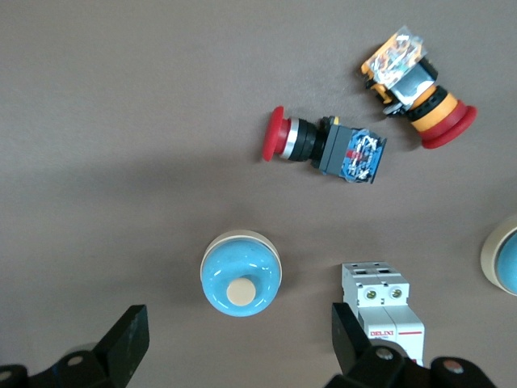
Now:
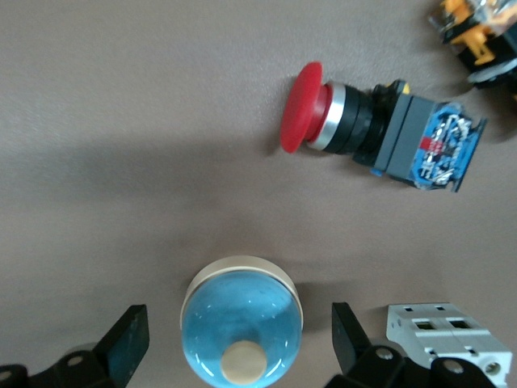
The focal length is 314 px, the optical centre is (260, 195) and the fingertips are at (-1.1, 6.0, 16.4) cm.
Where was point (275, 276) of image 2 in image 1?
[261, 242]
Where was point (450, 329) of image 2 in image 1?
[376, 273]
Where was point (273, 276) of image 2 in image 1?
[260, 242]
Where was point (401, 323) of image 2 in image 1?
[347, 273]
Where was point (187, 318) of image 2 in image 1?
[204, 269]
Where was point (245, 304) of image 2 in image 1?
[242, 257]
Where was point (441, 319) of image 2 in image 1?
[373, 269]
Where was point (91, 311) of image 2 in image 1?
[141, 270]
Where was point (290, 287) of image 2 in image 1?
[272, 248]
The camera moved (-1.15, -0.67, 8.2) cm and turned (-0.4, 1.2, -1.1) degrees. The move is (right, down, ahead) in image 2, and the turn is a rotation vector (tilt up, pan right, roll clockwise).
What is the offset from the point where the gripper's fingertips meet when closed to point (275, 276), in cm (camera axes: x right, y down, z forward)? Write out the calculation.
Match in image 1: (261, 242)
Lens distortion: small
Corrected for the turn = (261, 242) rotated by (0.4, -1.2, 1.1) degrees = (254, 240)
Disparity in y = 240 - 276 = -36 px
Pixels from centre = 240 - 195 = 45 px
Depth = (focal length * move down - pixels from centre * move ahead) / disparity = (314 * (-0.67) - 45 * 8.2) / (-36) = (-210.38 - 369) / (-36) = -579.38 / (-36) = 16.1 cm
Right of the camera = (x - centre x) * depth / focal length = (275 - 260) * 16.1 / 314 = 0.8 cm
Down from the camera = (y - centre y) * depth / focal length = (276 - 195) * 16.1 / 314 = 4.2 cm
Offset = (right, down, depth) - fingertips = (0.8, 4.2, 16.1) - (-1.1, 6.0, 16.4) = (1.9, -1.8, -0.3) cm
Between the fingers? maybe
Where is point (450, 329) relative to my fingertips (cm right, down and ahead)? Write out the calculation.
Match in image 1: (376, 273)
Lens distortion: small
Corrected for the turn = (376, 273) rotated by (0.4, -1.2, 1.1) degrees = (367, 272)
Disparity in x = 367 - 450 = -83 px
Pixels from centre = 367 - 260 = 107 px
Depth = (focal length * move right - pixels from centre * move ahead) / disparity = (314 * (-1.15) - 107 * 8.2) / (-83) = (-361.1 - 877.4) / (-83) = -1238.5 / (-83) = 14.9 cm
Right of the camera: about 9.1 cm
Down from the camera: about 6.5 cm
Offset = (right, down, depth) - fingertips = (9.1, 6.5, 14.9) - (-1.1, 6.0, 16.4) = (10.2, 0.5, -1.5) cm
Between the fingers? no
